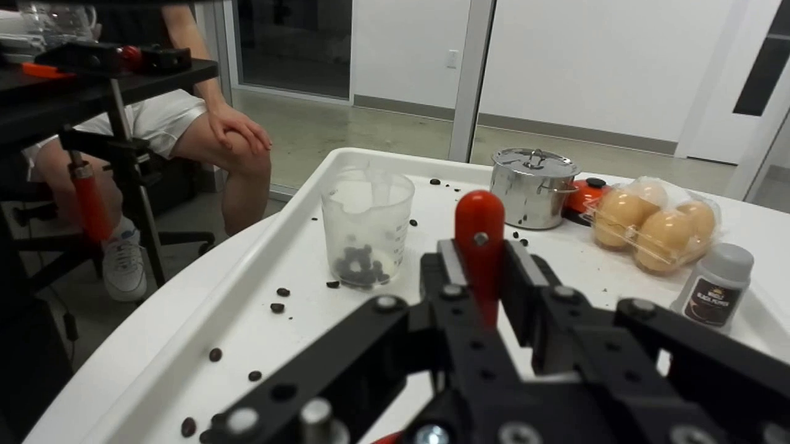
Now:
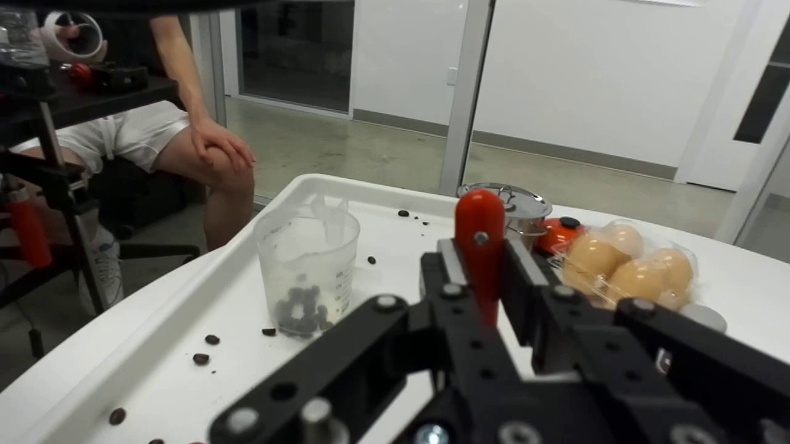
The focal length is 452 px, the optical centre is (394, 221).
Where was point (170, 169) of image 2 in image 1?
[188, 155]
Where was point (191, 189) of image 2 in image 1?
[200, 178]
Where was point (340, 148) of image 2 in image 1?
[343, 134]
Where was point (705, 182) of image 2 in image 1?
[705, 156]
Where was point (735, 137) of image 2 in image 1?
[735, 110]
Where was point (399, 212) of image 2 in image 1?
[430, 181]
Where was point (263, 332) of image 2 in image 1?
[327, 284]
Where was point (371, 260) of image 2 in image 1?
[413, 223]
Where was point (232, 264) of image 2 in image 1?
[289, 229]
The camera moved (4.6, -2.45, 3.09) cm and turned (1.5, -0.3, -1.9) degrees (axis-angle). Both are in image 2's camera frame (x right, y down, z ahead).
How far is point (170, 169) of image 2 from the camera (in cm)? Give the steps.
Same point in image 1: (188, 155)
Lens distortion: small
Corrected for the turn = (188, 155) rotated by (-1.5, 0.3, 1.9) degrees = (194, 160)
Parallax in x = 194 - 170 = 24 px
Pixels from centre = 194 - 394 = -200 px
Depth = (focal length * move right - pixels from centre * move ahead) / parallax = (452 * 4.6 - (-200) * 3.09) / 24 = (2079.2 - (-618)) / 24 = 2697.2 / 24 = 112.4 cm
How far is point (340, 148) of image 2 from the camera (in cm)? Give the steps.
Same point in image 1: (343, 134)
Lens distortion: small
Corrected for the turn = (343, 134) rotated by (-1.5, 0.3, 1.9) degrees = (348, 145)
Parallax in x = 348 - 340 = 8 px, too small to triangulate
Estimated depth ≈ 267.1 cm
